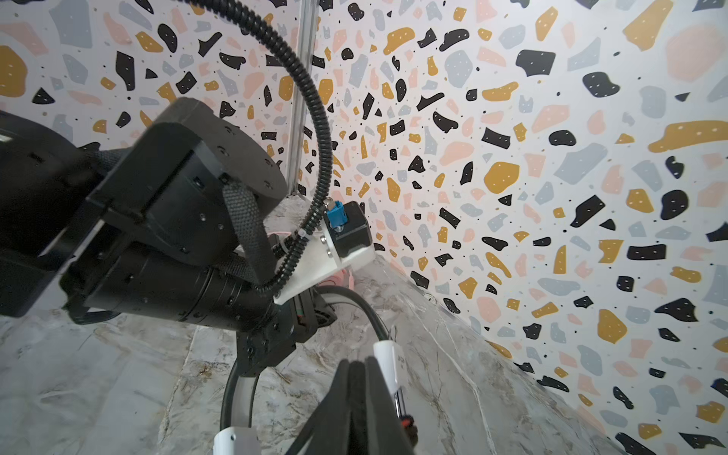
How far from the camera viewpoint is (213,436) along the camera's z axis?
1.169 feet

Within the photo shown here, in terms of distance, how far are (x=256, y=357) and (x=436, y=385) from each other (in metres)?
0.418

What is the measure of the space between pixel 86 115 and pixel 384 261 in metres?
0.698

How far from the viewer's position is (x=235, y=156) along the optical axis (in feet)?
0.441

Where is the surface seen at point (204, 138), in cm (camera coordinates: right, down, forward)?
(-7.3, -3.8, 12.1)

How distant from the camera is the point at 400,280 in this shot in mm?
688

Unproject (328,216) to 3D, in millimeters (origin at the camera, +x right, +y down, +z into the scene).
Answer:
(-23, -6, 195)

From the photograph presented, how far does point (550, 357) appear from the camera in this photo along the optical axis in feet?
1.810

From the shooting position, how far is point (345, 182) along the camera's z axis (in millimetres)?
772

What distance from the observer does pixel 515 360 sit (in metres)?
0.601

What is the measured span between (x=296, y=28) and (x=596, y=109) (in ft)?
2.200

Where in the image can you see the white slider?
(388, 362)

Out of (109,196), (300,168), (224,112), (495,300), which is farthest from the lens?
(300,168)

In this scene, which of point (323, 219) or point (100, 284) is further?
point (323, 219)

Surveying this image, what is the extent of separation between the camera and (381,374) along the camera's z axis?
0.082 meters

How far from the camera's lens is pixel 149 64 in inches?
19.44

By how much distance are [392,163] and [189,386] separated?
22.72 inches

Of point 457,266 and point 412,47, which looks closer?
point 412,47
